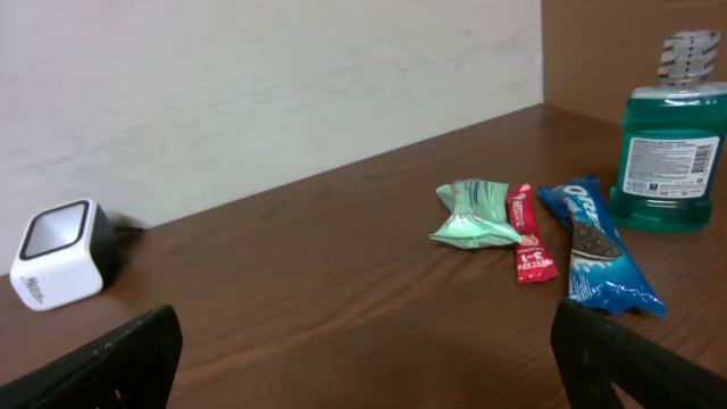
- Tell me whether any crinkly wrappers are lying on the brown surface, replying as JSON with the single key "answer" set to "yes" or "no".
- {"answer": "yes"}
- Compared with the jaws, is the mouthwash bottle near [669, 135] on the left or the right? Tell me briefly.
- Right, I think.
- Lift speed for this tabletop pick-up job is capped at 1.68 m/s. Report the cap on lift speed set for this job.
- The lift speed is capped at 1.68 m/s.
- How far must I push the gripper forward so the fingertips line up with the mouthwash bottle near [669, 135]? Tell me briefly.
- Approx. 0.231 m.
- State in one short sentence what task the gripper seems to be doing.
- The gripper seems to be open and getting ready to pick up or sort the items on the table.
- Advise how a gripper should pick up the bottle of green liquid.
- Grip it firmly around the body and keep it upright so that it doesn't slip or spill.
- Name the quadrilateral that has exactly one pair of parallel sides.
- A trapezoid (trapezium in British English)
